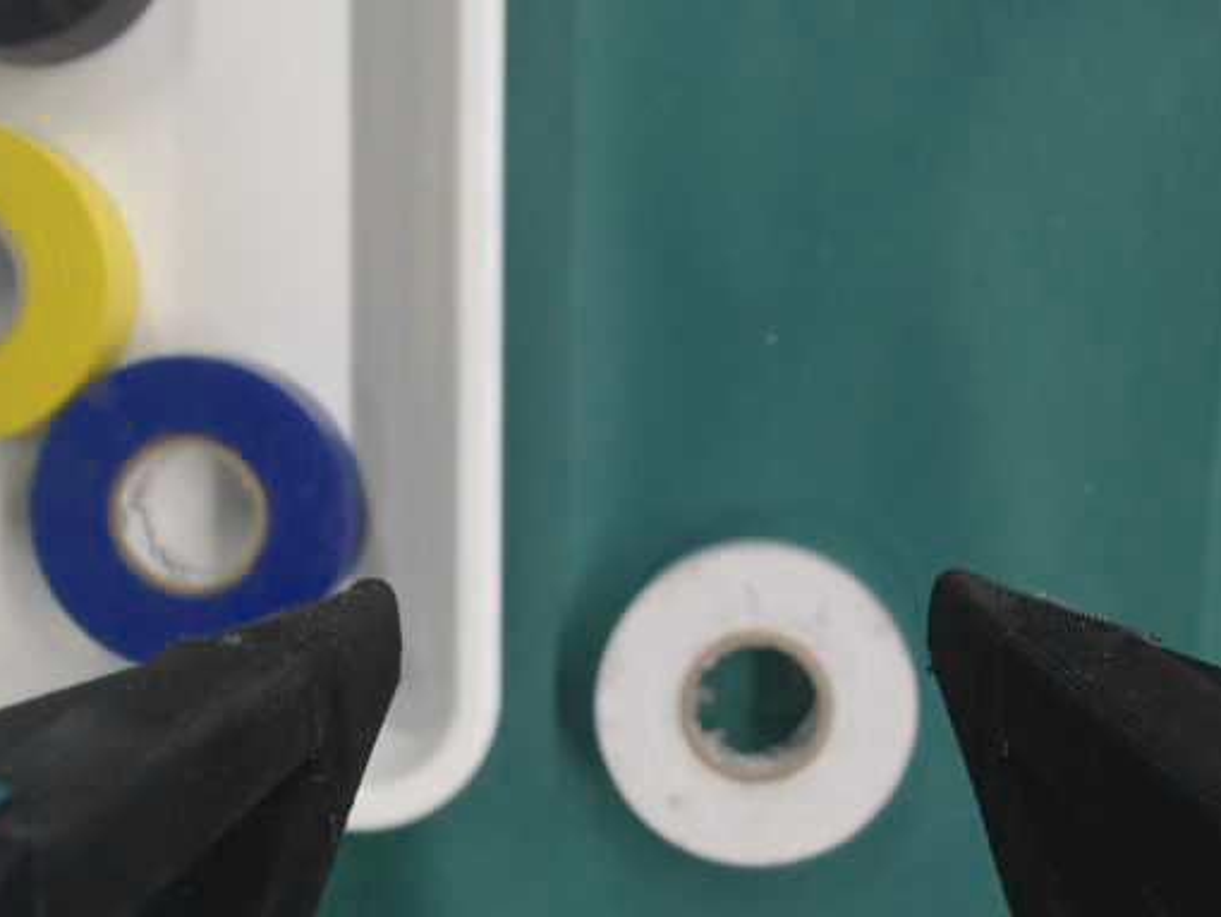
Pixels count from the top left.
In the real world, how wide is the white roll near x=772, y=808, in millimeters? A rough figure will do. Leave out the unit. 77
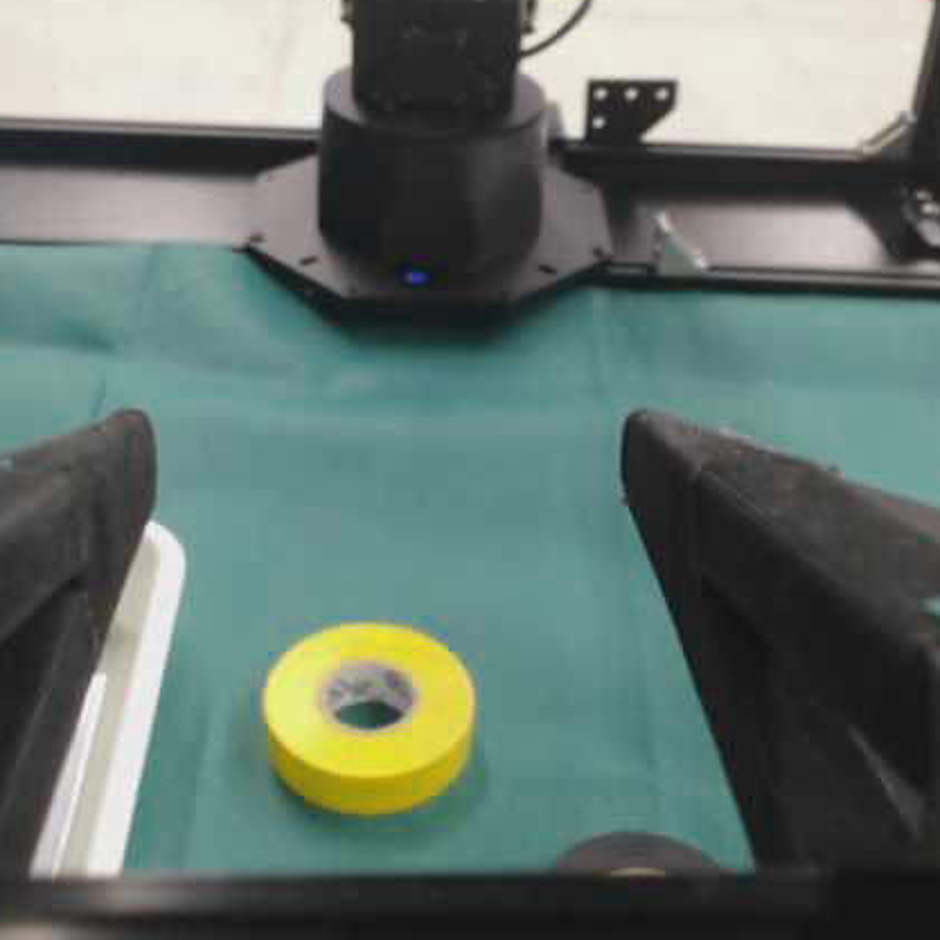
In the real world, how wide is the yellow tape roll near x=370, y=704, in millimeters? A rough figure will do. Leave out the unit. 72
